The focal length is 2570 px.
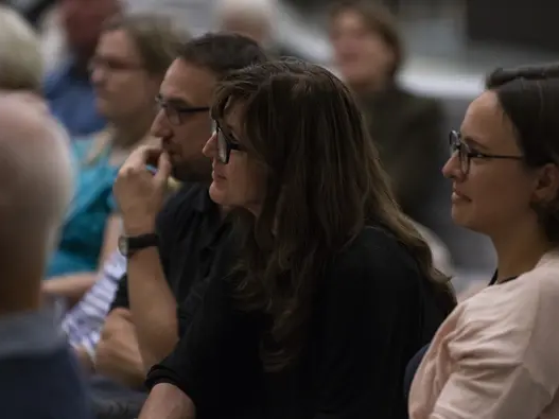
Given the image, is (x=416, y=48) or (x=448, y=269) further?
(x=416, y=48)

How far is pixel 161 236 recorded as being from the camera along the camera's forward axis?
17.2 ft

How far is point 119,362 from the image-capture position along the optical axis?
16.8 feet

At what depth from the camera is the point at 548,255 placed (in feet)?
12.3

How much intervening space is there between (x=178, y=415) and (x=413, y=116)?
427 cm

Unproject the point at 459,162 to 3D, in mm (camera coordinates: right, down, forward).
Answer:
(275, -71, 3910)

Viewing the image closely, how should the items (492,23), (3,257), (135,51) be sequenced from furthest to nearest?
(492,23), (135,51), (3,257)

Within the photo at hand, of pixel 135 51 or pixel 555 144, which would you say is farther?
pixel 135 51

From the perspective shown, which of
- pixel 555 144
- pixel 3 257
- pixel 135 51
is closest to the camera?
pixel 3 257

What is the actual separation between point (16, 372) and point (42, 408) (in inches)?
2.0

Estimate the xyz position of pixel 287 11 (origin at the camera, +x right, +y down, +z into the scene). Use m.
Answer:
(0.04, -1.03, 13.27)

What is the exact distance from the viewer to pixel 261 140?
162 inches

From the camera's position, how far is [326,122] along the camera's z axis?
410cm

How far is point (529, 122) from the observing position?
12.3 feet

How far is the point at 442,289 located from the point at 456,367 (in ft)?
2.44

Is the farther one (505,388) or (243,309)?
(243,309)

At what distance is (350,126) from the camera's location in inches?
164

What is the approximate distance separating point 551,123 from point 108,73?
325 centimetres

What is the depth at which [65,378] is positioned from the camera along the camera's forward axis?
305 centimetres

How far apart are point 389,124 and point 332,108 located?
14.4ft

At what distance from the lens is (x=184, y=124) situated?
5084 millimetres

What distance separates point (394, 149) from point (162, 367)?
4.11 metres

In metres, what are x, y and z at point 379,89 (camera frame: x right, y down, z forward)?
(0.33, -0.40, 8.58)
